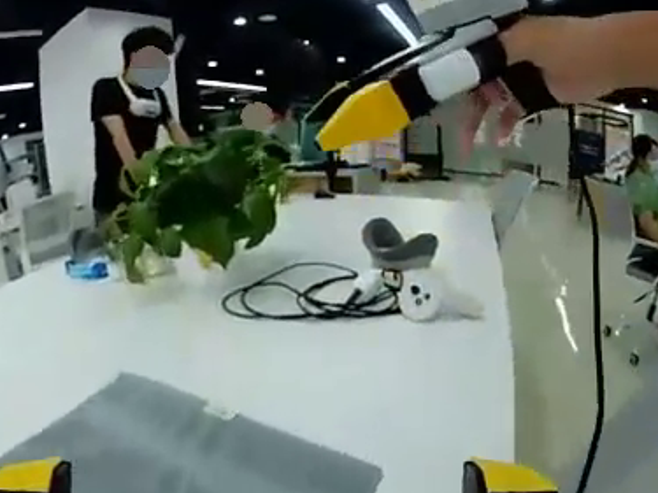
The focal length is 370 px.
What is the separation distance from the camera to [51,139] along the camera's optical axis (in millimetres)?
2950

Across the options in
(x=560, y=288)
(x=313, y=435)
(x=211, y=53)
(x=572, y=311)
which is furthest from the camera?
(x=211, y=53)

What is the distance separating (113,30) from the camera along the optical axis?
2628 millimetres

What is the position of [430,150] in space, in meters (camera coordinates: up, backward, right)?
(1.799, -6.553, 1.884)

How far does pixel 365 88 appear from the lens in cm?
19.0

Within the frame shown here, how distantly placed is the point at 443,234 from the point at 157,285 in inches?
31.24

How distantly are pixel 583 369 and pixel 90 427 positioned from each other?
7.390 feet

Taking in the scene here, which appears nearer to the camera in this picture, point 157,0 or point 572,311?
point 572,311

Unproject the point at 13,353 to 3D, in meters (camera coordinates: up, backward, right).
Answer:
(-0.159, -0.433, -0.519)

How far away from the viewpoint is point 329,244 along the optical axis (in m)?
0.965

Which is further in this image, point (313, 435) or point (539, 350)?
point (539, 350)

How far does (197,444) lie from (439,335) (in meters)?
0.357

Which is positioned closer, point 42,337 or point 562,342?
point 42,337

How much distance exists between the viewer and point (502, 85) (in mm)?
240

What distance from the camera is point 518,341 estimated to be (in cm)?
203.5

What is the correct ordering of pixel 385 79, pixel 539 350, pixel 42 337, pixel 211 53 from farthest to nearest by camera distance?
pixel 211 53 > pixel 539 350 > pixel 42 337 > pixel 385 79

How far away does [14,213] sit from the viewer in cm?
208.1

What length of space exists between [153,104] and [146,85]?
10.4 centimetres

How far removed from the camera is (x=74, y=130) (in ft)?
9.168

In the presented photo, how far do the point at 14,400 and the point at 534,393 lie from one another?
1.967 meters

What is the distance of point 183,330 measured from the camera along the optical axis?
0.526m

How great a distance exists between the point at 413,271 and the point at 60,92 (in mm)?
3807

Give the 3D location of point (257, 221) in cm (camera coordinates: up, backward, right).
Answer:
(4.3, -62.8, -12.2)
